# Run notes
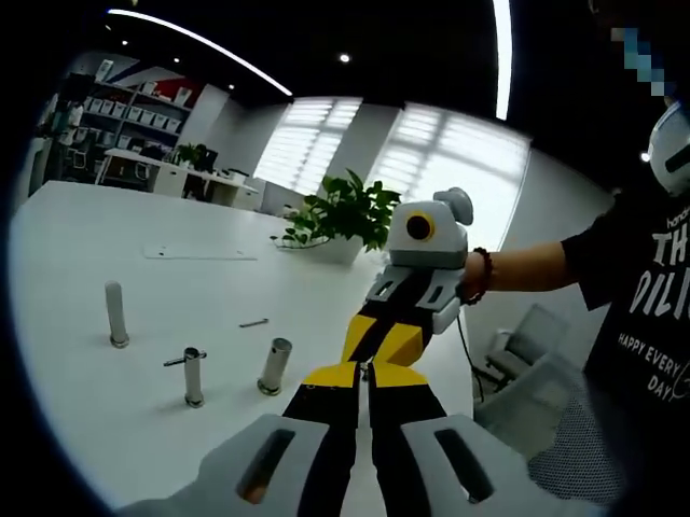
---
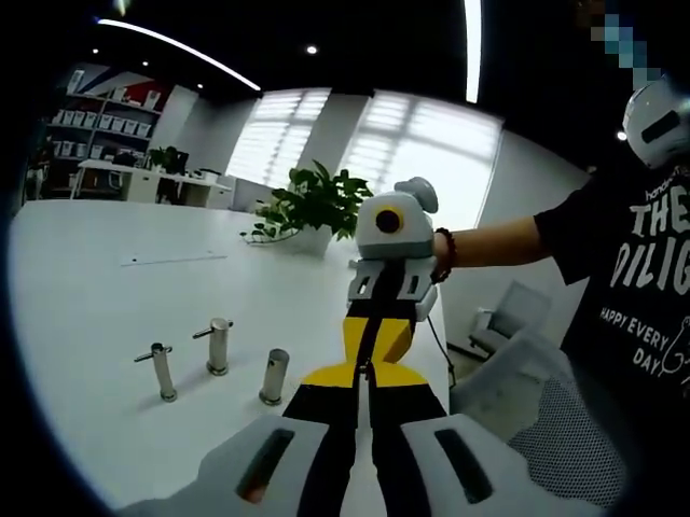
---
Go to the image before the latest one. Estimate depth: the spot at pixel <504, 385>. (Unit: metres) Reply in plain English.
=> About 1.42 m.
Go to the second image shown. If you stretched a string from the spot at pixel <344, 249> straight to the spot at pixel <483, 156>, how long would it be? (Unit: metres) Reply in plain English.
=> About 2.13 m.
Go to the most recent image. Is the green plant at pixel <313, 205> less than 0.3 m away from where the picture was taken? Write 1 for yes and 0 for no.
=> 0
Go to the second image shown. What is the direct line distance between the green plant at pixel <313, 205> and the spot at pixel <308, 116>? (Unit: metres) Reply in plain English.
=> My estimate is 3.04 m.
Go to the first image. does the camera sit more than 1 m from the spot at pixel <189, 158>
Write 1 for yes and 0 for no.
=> 1
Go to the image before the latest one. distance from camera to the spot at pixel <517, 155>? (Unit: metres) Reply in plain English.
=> It's about 2.02 m away.
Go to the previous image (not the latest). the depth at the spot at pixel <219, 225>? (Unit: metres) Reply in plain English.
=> It's 0.65 m away.
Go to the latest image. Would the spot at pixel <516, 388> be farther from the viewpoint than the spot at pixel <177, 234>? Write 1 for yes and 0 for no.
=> 0
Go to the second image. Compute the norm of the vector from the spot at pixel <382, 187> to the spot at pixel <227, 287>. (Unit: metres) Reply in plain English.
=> Roughly 2.45 m.
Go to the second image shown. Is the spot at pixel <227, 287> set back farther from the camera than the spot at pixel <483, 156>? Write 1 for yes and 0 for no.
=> 0
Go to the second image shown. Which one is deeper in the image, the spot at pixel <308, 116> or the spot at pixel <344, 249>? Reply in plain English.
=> The spot at pixel <308, 116> is further away.
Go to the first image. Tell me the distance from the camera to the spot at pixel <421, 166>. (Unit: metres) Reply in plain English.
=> That's 2.53 m.
